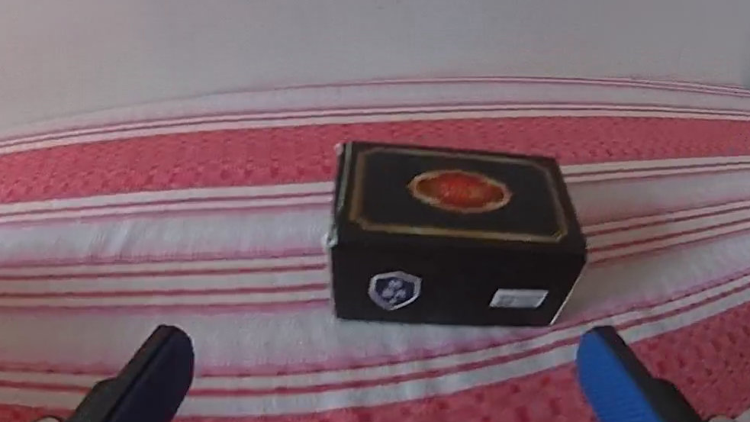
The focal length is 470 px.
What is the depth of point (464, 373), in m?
0.16
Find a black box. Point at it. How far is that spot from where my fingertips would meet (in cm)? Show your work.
Where the fingertips would meet: pixel (383, 317), depth ~ 13.1 cm
Black box: pixel (466, 238), depth ~ 14.9 cm
Forward = object depth - fingertip depth = 14.9 - 13.1 = 1.8 cm
Right of the fingertips ~ 2.7 cm
Down from the fingertips ~ -2.1 cm
Straight-line distance = sqrt(forward**2 + right**2 + down**2) = sqrt(1.8**2 + 2.7**2 + (-2.1)**2) = 3.9 cm
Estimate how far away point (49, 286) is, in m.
0.17
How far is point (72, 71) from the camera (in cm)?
24.4
